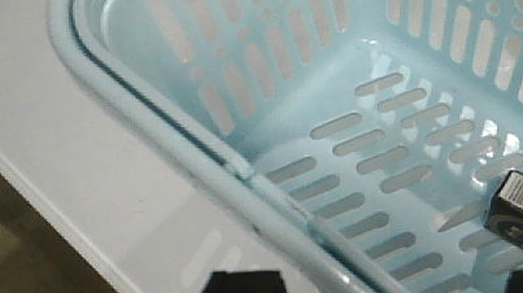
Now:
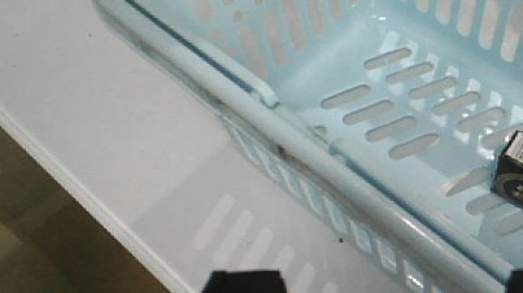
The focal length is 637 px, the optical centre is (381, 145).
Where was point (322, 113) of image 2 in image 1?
[311, 143]
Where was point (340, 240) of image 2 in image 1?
hidden
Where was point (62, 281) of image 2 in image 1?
[62, 282]
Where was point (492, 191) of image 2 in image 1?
[485, 227]
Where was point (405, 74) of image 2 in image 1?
[397, 101]
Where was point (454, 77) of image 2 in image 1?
[448, 104]
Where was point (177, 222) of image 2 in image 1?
[163, 260]
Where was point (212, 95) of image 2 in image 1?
[184, 167]
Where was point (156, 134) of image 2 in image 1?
[142, 165]
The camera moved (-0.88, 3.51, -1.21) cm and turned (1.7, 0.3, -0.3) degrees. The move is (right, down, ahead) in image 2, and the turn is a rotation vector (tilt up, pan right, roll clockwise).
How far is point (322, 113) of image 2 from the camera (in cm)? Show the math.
Same point in image 1: (311, 143)
Lens distortion: small
Corrected for the turn = (311, 143) rotated by (-1.7, -0.3, 0.3) degrees = (308, 162)
Disparity in y = 162 - 113 = 49 px
Pixels from centre = 162 - 145 = 17 px
Depth = (focal length · move down - pixels from centre · move ahead) / disparity = (637 · 3.51 - 17 · (-1.21)) / 49 = (2235.87 - (-20.57)) / 49 = 2256.44 / 49 = 46.0 cm
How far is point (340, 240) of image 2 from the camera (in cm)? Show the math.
Same point in image 1: hidden, so can't triangulate
Depth ≈ 41.3 cm
